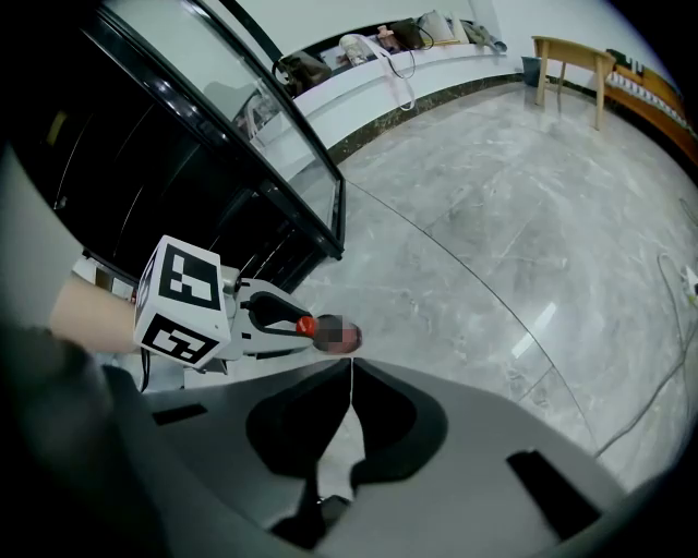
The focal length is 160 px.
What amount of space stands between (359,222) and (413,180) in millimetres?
240

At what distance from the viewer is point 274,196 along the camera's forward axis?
0.918 ft

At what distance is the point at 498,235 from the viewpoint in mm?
300

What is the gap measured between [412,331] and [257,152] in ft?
1.442

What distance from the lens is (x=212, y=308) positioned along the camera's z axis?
104mm

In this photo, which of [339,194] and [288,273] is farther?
[339,194]

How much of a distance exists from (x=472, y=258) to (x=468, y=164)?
0.374m

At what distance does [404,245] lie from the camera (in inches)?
15.99

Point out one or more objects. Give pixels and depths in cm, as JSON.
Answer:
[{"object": "red cap", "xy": [307, 325], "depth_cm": 21.8}]

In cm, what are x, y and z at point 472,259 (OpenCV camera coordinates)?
(26.2, -4.0, 31.2)

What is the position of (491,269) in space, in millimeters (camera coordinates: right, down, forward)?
(291, -18, 285)

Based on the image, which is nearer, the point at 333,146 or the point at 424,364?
the point at 424,364

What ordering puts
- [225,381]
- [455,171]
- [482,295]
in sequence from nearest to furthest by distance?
[482,295]
[455,171]
[225,381]

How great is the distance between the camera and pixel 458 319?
0.283 meters

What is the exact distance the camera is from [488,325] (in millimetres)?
253

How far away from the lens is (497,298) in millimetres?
262

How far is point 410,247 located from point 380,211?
17.6 cm

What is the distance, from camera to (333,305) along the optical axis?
1.414 ft
